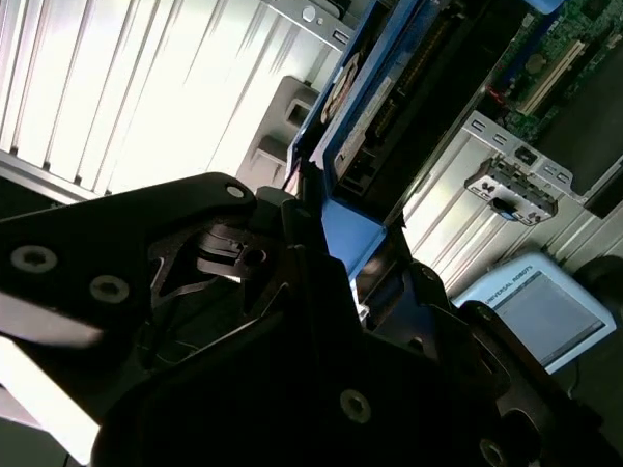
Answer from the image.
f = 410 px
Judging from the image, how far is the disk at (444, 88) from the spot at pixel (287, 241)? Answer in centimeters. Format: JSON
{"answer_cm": 6.7}

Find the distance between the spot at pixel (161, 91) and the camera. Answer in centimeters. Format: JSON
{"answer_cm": 47.3}

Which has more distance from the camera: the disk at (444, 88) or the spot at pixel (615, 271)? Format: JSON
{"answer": "spot at pixel (615, 271)"}

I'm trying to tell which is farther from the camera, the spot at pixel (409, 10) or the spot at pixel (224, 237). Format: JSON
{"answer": "spot at pixel (409, 10)"}

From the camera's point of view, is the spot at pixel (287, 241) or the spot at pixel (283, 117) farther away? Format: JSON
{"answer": "spot at pixel (283, 117)"}

